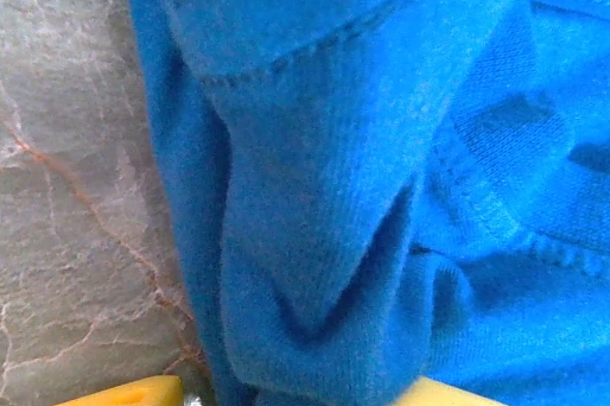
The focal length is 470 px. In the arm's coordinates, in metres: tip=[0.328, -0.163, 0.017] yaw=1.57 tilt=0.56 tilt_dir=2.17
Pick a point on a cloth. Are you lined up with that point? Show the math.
Cloth: pixel (395, 112)
Going straight down, the gripper lands at: (260, 384)
Gap right in the picture ≈ 0.004 m
Gap up in the picture ≈ 0.051 m
Picture right, in the arm's axes = (cos(yaw), sin(yaw)) = (cos(1.57), sin(1.57)) = (0.001, 1.000)
Picture up, in the arm's axes = (-sin(yaw), cos(yaw)) = (-1.000, 0.001)
Move = gap right × picture right + gap up × picture up = 0.004 × (0.001, 1.000) + 0.051 × (-1.000, 0.001) = (-0.051, 0.004) m
Goal = tip + move = (0.328, -0.163) + (-0.051, 0.004) = (0.277, -0.159) m
Length of the move = √((-0.051)² + 0.004²) = 0.051 m
Lined up (within 0.02 m)? 0.051 ≥ 0.02, so no
